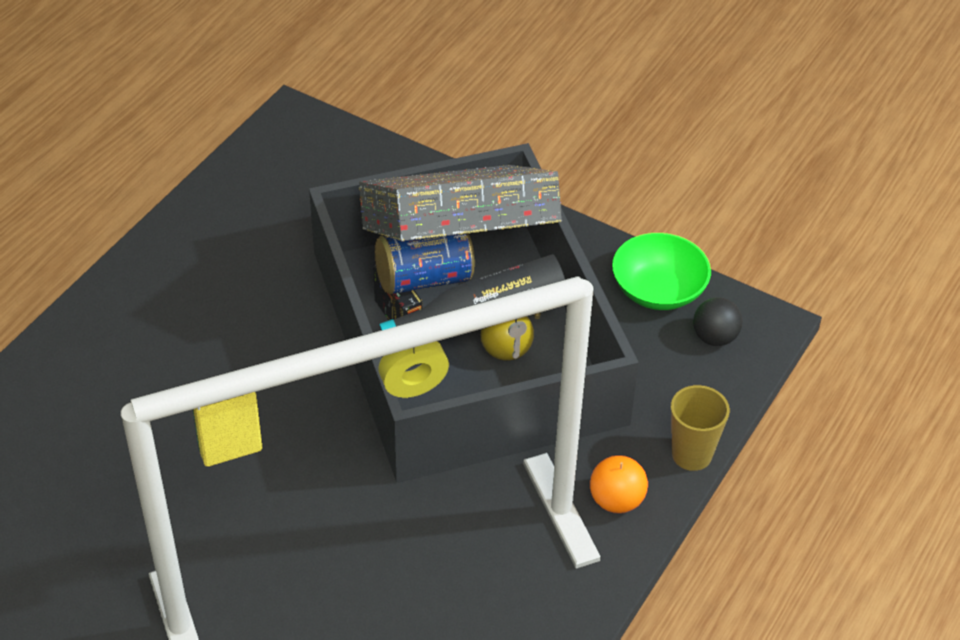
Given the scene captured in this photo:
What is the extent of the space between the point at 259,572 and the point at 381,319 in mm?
408

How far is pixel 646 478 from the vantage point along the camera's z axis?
202.4 cm

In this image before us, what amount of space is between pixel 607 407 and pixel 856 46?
218.5cm

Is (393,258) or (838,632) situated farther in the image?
(838,632)

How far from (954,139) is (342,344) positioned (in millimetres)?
2467

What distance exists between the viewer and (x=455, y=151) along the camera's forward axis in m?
3.75

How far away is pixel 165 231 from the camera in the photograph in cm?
233.9

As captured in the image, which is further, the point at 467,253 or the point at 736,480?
the point at 736,480

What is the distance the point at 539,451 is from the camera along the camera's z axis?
82.70 inches

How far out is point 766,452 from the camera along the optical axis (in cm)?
321.7

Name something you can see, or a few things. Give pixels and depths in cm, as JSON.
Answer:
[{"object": "bowl", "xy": [661, 270], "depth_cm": 230.0}]

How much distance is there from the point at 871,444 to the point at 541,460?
133.4 cm

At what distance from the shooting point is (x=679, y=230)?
3601mm

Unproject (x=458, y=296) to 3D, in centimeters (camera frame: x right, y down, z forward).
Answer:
(-2.6, -2.9, 210.5)

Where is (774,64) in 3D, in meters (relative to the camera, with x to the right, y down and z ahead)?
(0.677, -0.587, 3.964)

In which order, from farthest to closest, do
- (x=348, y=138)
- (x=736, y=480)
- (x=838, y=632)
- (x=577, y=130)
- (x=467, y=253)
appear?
(x=577, y=130) → (x=736, y=480) → (x=838, y=632) → (x=348, y=138) → (x=467, y=253)

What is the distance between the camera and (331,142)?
246.3cm

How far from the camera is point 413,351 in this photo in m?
1.72
